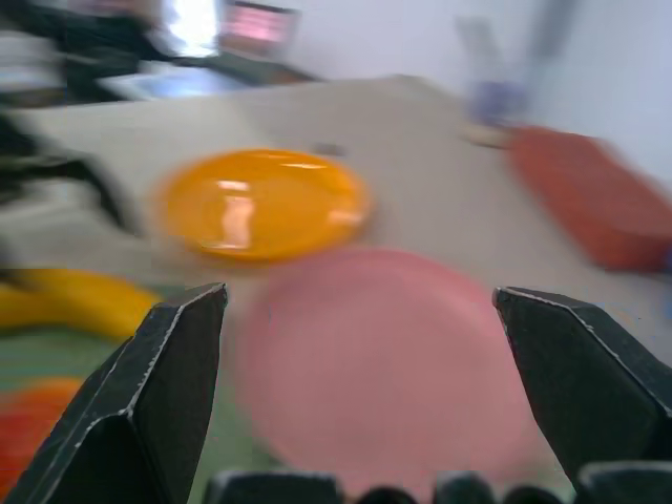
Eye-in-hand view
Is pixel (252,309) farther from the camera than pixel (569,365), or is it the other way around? pixel (252,309)
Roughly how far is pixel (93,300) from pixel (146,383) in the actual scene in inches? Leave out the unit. 9.4
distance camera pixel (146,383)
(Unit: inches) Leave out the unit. 2.4
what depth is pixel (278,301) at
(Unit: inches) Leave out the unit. 12.0
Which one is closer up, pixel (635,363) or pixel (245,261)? pixel (635,363)
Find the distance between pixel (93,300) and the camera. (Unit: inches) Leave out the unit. 10.4
